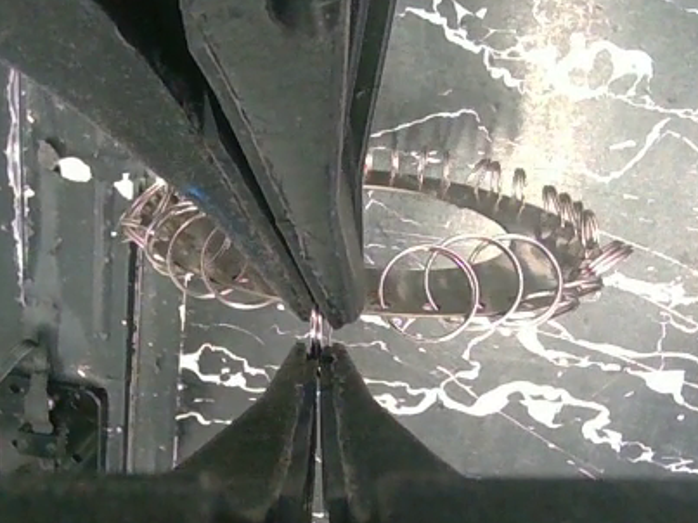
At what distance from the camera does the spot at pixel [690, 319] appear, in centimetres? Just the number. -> 33
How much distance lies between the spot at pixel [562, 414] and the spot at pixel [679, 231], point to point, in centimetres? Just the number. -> 11
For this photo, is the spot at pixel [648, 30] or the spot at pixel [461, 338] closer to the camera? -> spot at pixel [648, 30]
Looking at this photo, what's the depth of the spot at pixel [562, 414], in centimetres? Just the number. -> 36
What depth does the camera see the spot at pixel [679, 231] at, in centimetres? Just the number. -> 32
